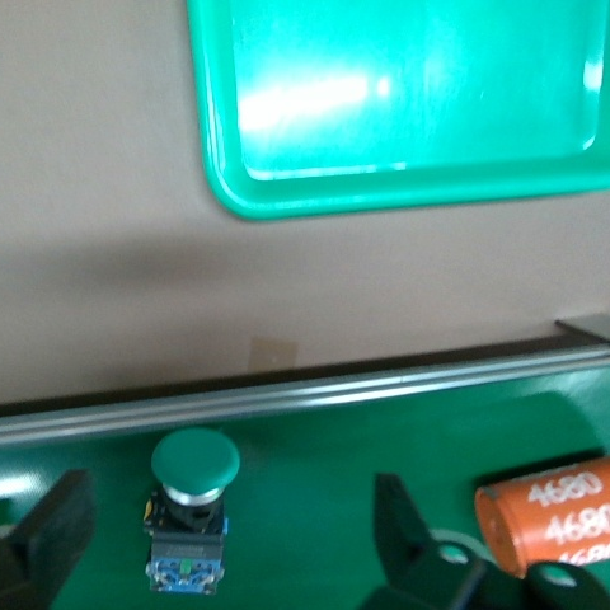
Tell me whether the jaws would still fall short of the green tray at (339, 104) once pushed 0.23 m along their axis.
No.
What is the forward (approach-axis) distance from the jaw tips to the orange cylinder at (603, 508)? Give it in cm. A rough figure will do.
7 cm in the pointing direction.
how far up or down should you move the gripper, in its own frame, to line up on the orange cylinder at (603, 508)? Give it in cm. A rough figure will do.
Move 5 cm down.
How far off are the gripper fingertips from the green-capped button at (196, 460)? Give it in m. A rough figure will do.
Distance is 0.07 m.
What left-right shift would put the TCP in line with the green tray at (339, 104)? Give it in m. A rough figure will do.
Approximately 0.05 m right.
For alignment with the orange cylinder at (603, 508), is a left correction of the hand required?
No.
